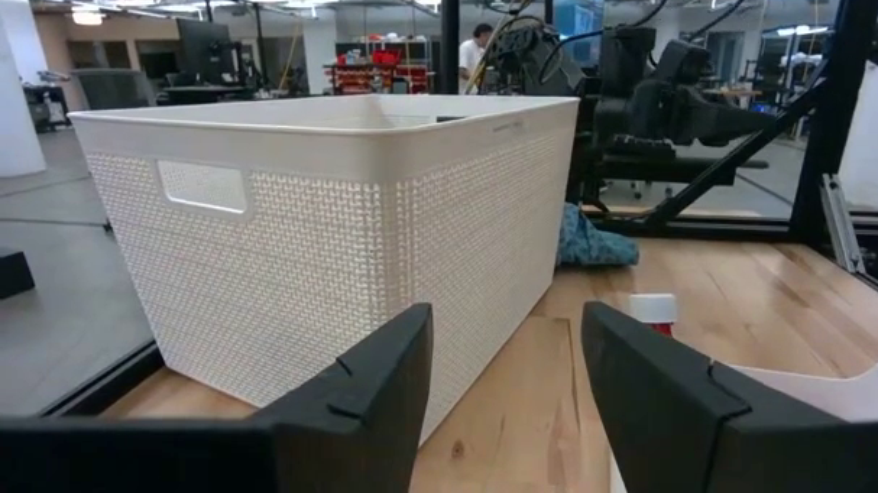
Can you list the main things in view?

Off-white basket, black gripper fingers, wooden tabletop, blue cloth-like item, white-capped item, black metal frame, robotic equipment, a person in the background

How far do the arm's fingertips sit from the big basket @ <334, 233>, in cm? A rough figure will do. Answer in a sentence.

Distance is 16 centimetres.

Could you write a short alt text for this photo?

A robot gripper's black fingers reach over a wooden table holding a large off-white woven-texture basket, with a workshop behind.

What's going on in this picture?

From a gripper's viewpoint, two black fingers point toward a wooden work surface with a big off-white plastic basket on it, while a lab or workshop with equipment and a person stretches out behind.

